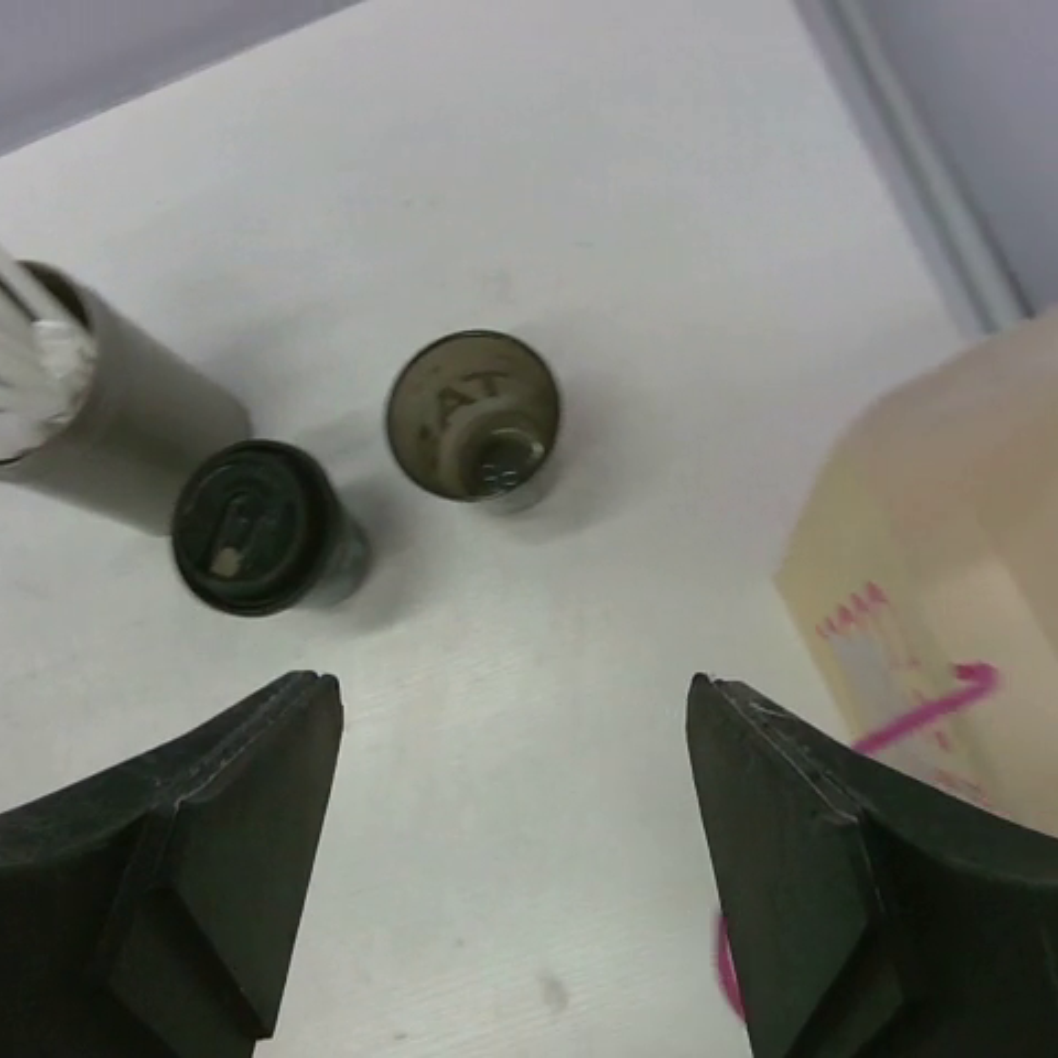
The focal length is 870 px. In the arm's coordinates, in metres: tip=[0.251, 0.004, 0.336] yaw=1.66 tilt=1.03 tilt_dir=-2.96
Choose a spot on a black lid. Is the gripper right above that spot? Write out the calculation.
Black lid: at (258, 508)
Going straight down, the gripper lands at: (598, 651)
Offset right in the image ≈ -0.159 m
Offset up in the image ≈ 0.068 m
Image right, in the arm's axes = (cos(yaw), sin(yaw)) = (cos(1.66), sin(1.66)) = (-0.089, 0.996)
Image up, in the arm's axes = (-sin(yaw), cos(yaw)) = (-0.996, -0.089)
Move = offset right · image right + offset up · image up = -0.159 · (-0.089, 0.996) + 0.068 · (-0.996, -0.089) = (-0.054, -0.164) m
Goal = tip + move = (0.251, 0.004) + (-0.054, -0.164) = (0.197, -0.160) m
Length of the move = √((-0.054)² + (-0.164)²) = 0.173 m
Lined up (within 0.02 m)? 0.173 ≥ 0.02, so no
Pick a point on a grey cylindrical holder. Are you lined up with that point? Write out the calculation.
Grey cylindrical holder: at (150, 417)
Going straight down, the gripper lands at: (598, 651)
Offset right in the image ≈ -0.221 m
Offset up in the image ≈ 0.117 m
Image right, in the arm's axes = (cos(yaw), sin(yaw)) = (cos(1.66), sin(1.66)) = (-0.089, 0.996)
Image up, in the arm's axes = (-sin(yaw), cos(yaw)) = (-0.996, -0.089)
Move = offset right · image right + offset up · image up = -0.221 · (-0.089, 0.996) + 0.117 · (-0.996, -0.089) = (-0.097, -0.231) m
Goal = tip + move = (0.251, 0.004) + (-0.097, -0.231) = (0.154, -0.227) m
Length of the move = √((-0.097)² + (-0.231)²) = 0.251 m
Lined up (within 0.02 m)? 0.251 ≥ 0.02, so no
